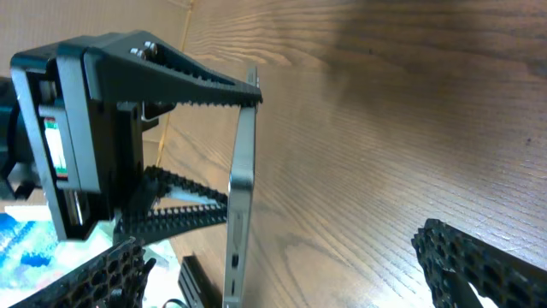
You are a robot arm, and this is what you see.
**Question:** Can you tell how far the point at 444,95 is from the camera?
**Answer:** ~20.6 cm

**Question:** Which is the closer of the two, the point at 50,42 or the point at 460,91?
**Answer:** the point at 460,91

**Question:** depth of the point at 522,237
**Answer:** ~16.3 cm

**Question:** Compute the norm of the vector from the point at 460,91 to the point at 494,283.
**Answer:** ~17.5 cm

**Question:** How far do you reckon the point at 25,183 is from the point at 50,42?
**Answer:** ~65.3 cm

